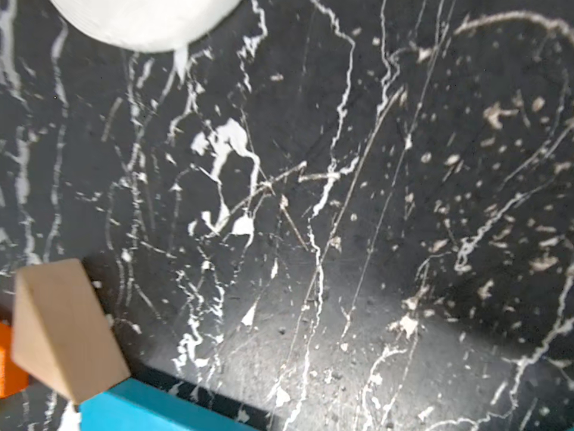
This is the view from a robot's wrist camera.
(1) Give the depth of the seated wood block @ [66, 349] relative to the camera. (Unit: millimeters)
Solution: 168 mm
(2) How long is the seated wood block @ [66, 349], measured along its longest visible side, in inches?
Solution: 2.3 in
